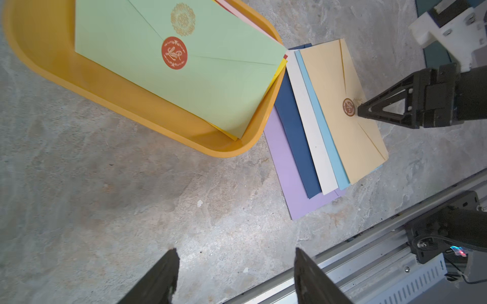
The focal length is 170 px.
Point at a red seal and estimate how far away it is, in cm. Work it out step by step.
Position in the image: (174, 52)
Edges: (161, 53), (187, 53)
Span in the image = 187 - 161 = 26 px
Real span ≈ 2.9 cm
Distance = focal length × real span / span in the image = 170 × 2.9 / 26 = 19.0 cm
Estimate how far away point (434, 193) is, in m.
0.338
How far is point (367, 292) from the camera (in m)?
0.280
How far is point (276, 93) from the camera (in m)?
0.201
